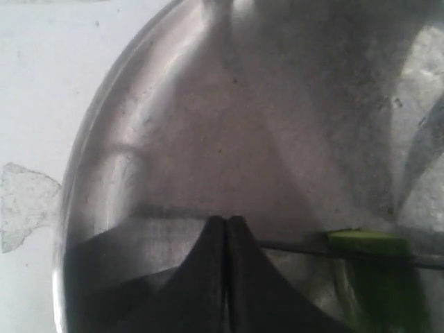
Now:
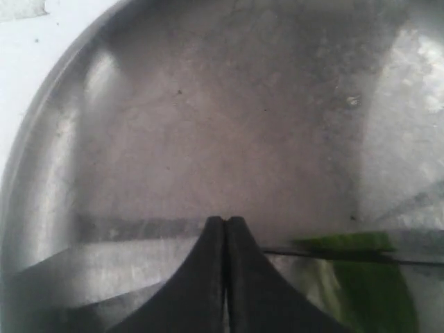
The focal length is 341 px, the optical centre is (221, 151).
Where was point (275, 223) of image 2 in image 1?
[308, 221]
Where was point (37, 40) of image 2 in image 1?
[97, 23]
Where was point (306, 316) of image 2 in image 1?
on the gripper
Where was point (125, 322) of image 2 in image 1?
on the gripper
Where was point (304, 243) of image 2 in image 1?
[333, 244]
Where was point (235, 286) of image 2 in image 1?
on the gripper
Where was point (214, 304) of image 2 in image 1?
on the gripper
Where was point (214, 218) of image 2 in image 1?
on the gripper
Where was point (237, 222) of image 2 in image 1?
on the gripper
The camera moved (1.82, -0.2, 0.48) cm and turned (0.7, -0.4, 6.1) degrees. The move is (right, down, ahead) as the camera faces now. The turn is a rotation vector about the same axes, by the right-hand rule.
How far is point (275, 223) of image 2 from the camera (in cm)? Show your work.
In image 1: (308, 221)
Lens distortion: small
Without the rotation = (308, 221) rotated by (-0.7, 0.4, -6.1) degrees = (318, 216)
Shift in x = 318 − 275 = 43 px
Pixels from centre = 318 − 221 = 97 px
Depth = (focal length × move right − pixels from centre × move ahead) ÷ shift = (341 × 1.82 − 97 × 0.48) ÷ 43 = (620.62 − 46.56) ÷ 43 = 574.06 ÷ 43 = 13.4 cm
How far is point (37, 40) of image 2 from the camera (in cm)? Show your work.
In image 1: (97, 23)
Lens distortion: small
Without the rotation = (97, 23) rotated by (-0.7, 0.4, -6.1) degrees = (88, 42)
Shift in x = 88 − 37 = 51 px
Pixels from centre = 88 − 221 = -133 px
Depth = (focal length × move right − pixels from centre × move ahead) ÷ shift = (341 × 1.82 − (-133) × 0.48) ÷ 51 = (620.62 − (-63.84)) ÷ 51 = 684.46 ÷ 51 = 13.4 cm
